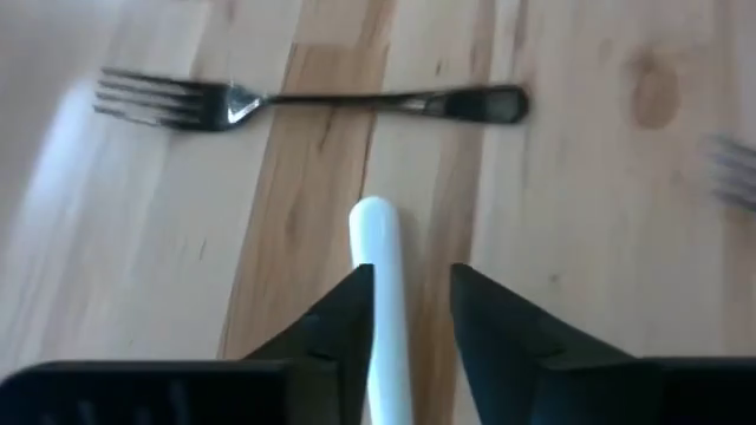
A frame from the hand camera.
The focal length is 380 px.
| forward distance from the gripper tips along the approach axis to the fork at (158, 100) (centimeters) | 8.0 |
| the fork at (158, 100) vertical alignment error from the gripper's centerline, hand camera (centimeters; positive means down) | -4.6 |
| TCP lateral offset to the fork at (158, 100) (centimeters; use signs: + is right) | -10.9 |
